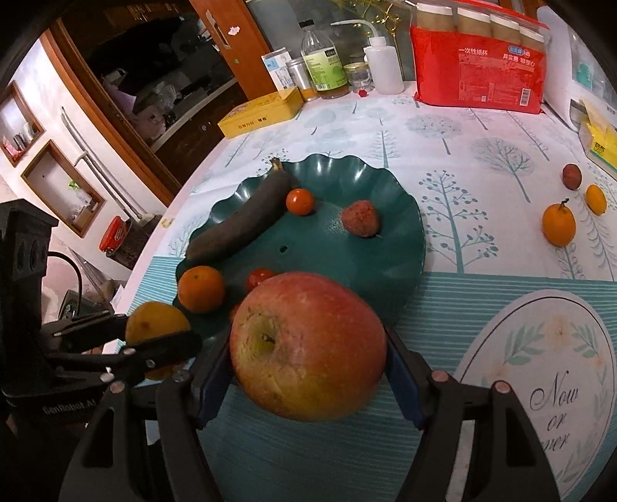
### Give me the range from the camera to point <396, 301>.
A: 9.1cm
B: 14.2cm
B

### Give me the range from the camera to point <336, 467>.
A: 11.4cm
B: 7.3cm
A

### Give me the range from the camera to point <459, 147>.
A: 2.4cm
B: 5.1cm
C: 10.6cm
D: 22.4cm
D

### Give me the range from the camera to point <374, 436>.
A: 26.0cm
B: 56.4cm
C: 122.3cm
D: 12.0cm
D

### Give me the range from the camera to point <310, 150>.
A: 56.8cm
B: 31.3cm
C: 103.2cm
B

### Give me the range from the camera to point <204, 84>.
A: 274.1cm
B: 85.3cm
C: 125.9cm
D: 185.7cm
C

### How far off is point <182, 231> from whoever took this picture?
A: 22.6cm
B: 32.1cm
B

